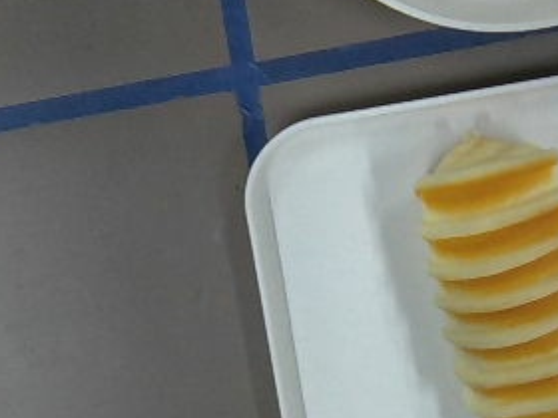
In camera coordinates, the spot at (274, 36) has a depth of 39 centimeters.
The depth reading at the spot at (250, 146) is 40 centimeters.
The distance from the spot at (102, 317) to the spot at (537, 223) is 19 centimeters.
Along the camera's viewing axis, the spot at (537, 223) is 37 centimeters out.
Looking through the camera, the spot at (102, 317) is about 42 centimeters away.
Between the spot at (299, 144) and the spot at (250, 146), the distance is 2 centimeters.
